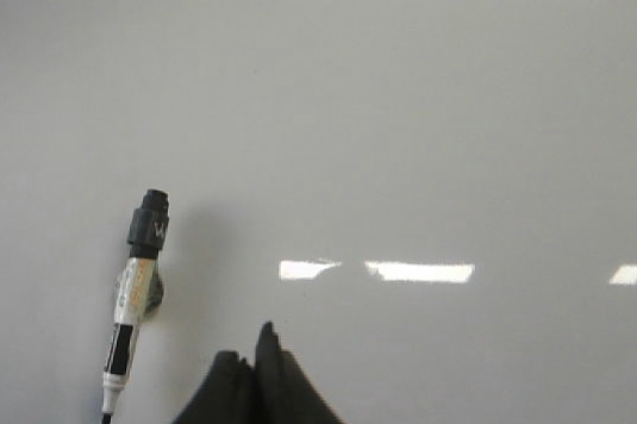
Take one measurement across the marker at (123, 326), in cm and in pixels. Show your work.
Real span ≈ 13.4 cm
Opposite edges: (102, 413), (158, 190)
Span in pixels = √((158 - 102)² + (413 - 190)²) = 230 px
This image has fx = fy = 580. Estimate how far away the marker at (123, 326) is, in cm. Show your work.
Distance from the camera = focal length × real span / span in pixels = 580 × 13.4 / 230 = 33.8 cm
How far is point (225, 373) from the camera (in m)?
0.11
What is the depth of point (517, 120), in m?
0.38
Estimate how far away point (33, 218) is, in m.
0.37
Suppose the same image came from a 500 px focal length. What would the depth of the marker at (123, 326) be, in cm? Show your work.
Distance from the camera = focal length × real span / span in pixels = 500 × 13.4 / 230 = 29.1 cm
